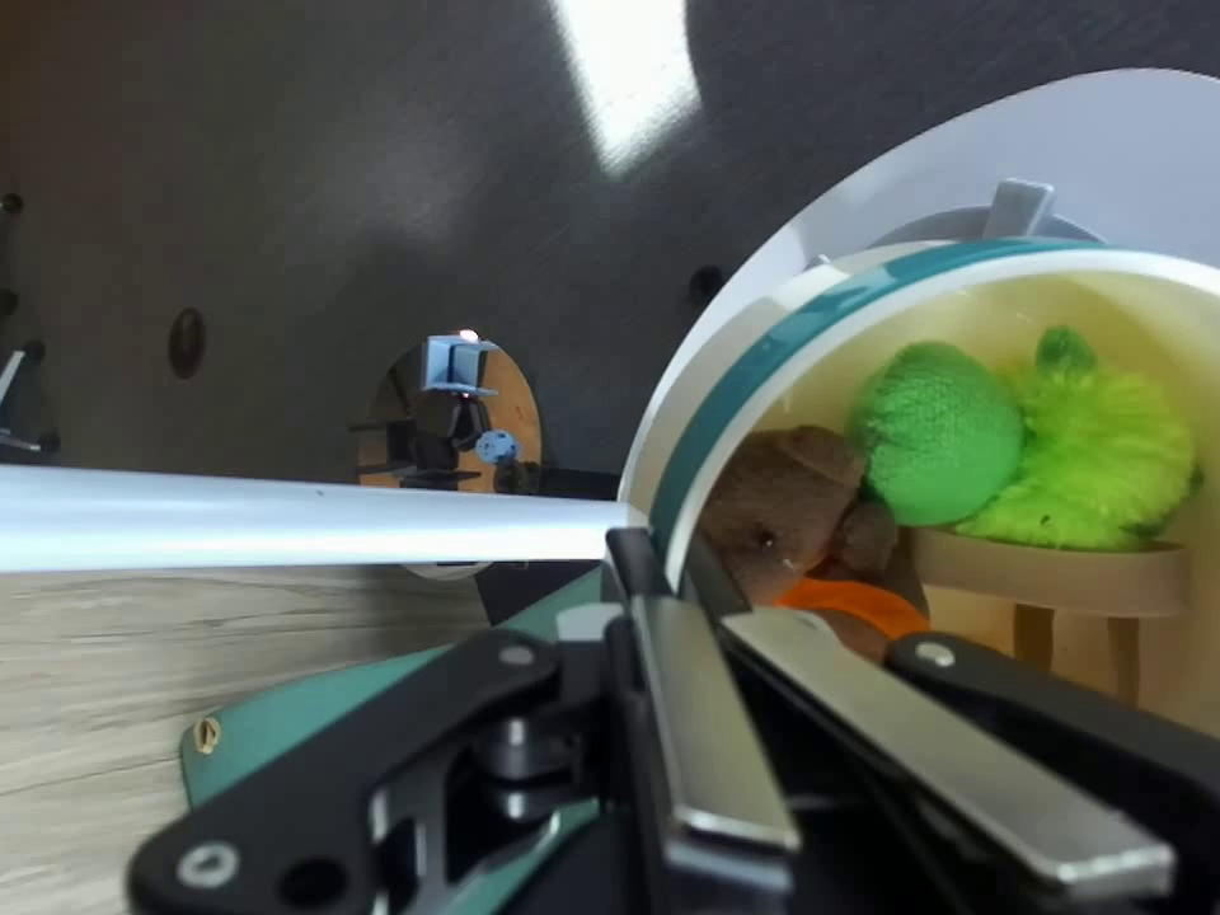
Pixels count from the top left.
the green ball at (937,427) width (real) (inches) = 1.2
